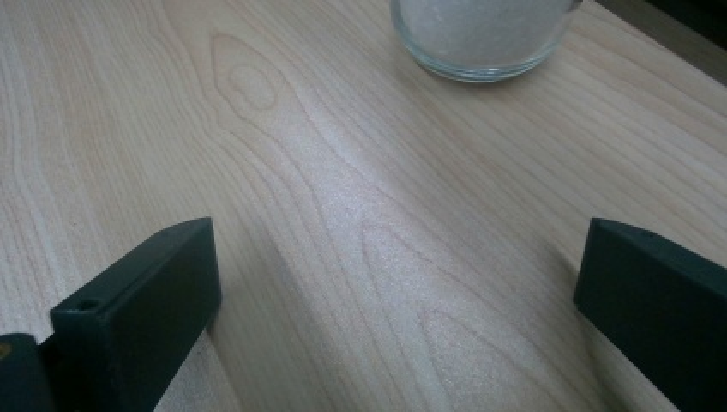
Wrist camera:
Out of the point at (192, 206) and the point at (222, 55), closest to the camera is the point at (192, 206).
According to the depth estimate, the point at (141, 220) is 14 centimeters from the camera.
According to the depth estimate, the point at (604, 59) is 18 centimeters from the camera.
